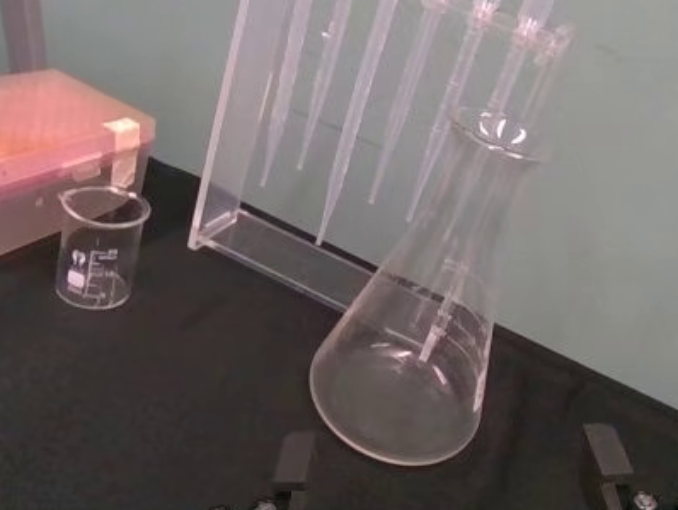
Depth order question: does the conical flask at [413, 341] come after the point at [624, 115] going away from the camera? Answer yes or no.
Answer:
no
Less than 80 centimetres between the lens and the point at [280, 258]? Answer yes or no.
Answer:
yes
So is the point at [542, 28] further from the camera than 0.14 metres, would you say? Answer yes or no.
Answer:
yes
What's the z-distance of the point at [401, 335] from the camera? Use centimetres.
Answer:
Depth: 31.5 centimetres.
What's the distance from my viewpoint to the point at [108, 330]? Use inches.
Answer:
13.1 inches, roughly.
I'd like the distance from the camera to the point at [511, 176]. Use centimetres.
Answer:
The depth is 25.1 centimetres.
